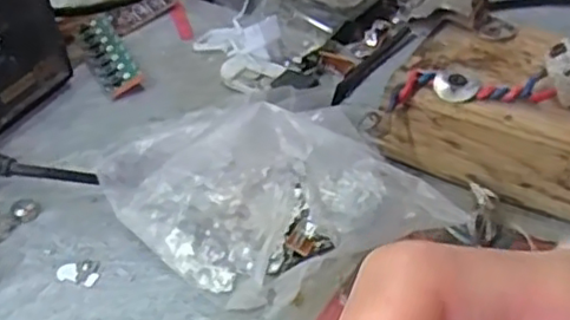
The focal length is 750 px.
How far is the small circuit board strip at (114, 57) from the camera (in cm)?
41.2
